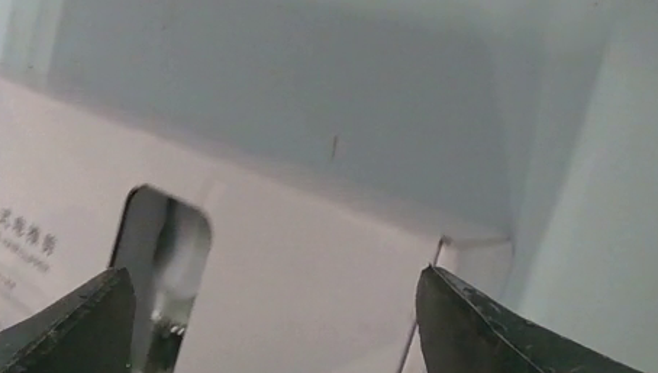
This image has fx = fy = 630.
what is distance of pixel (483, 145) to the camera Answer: I'd say 22.2 cm.
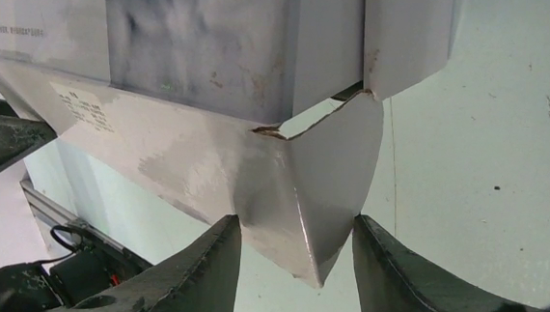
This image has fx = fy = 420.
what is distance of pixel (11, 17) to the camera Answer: I'd say 21.6 cm.
